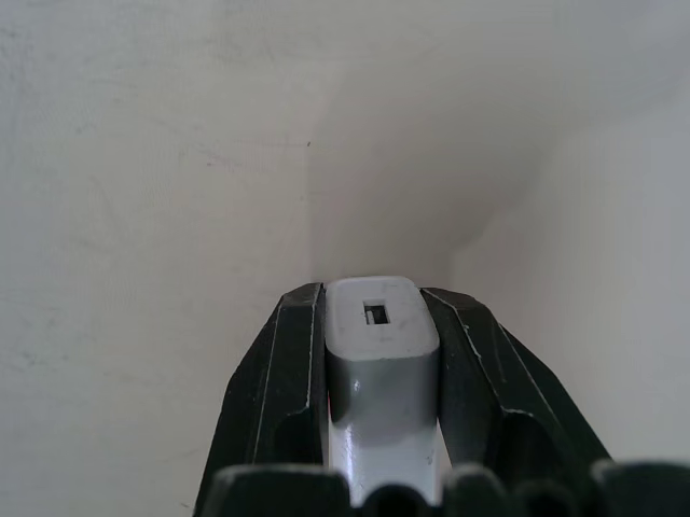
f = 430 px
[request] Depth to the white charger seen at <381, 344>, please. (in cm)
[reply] Approximately 7.9 centimeters.
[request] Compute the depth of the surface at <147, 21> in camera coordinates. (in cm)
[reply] The camera is 8.8 centimeters from the surface at <147, 21>.
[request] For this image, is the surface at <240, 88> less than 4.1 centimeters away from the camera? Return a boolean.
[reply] False
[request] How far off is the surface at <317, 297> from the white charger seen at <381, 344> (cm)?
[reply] I'd say 1.7 centimeters.
